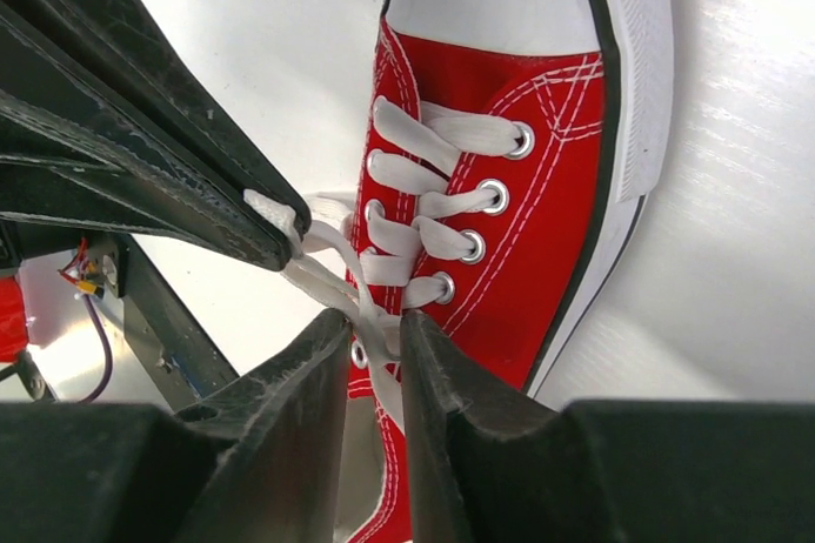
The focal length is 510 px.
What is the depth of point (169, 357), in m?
0.456
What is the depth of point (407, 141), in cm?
15.3
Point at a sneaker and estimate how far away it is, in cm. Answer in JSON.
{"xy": [519, 125], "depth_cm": 13.1}
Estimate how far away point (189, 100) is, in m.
0.097
